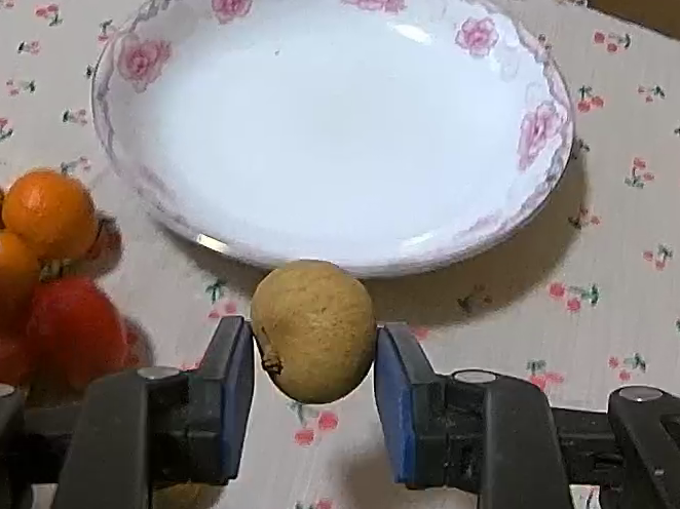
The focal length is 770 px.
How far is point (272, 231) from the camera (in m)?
0.273
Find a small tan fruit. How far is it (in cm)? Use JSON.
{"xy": [310, 311], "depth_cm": 14.0}
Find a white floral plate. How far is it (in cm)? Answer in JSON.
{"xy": [355, 112], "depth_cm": 32.2}
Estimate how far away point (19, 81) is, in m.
0.333
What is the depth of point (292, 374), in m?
0.138
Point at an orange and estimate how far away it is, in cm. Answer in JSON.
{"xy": [47, 205], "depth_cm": 24.7}
